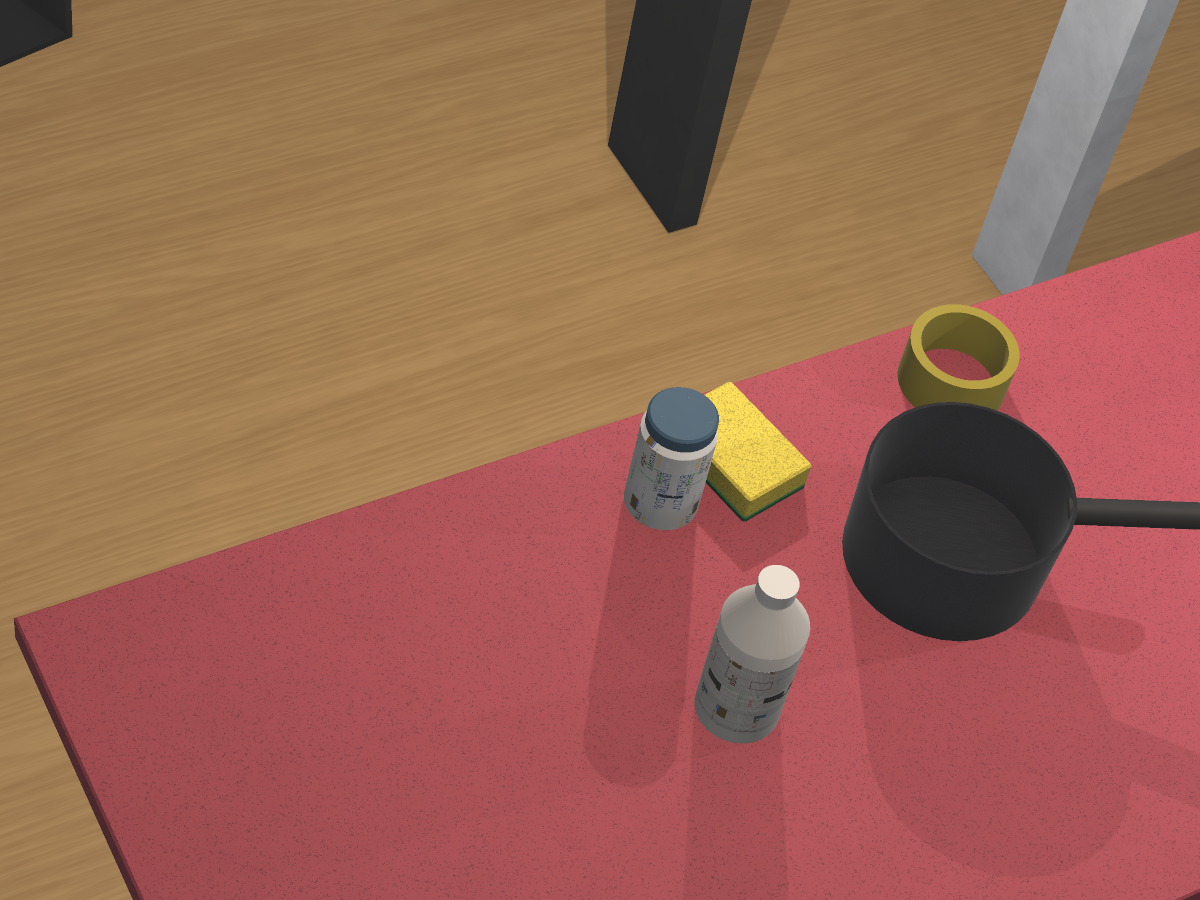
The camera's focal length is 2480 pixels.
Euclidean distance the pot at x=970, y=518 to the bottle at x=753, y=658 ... 0.33 m
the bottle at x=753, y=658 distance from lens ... 1.79 m
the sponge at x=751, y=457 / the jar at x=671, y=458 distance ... 0.12 m
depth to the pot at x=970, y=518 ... 2.04 m
